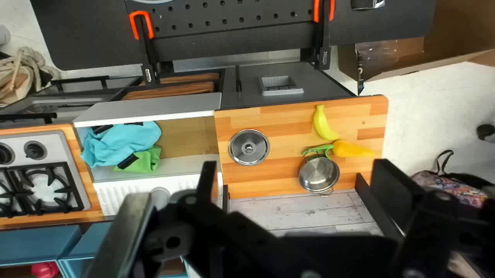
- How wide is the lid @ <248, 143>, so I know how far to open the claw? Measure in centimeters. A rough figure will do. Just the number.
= 10
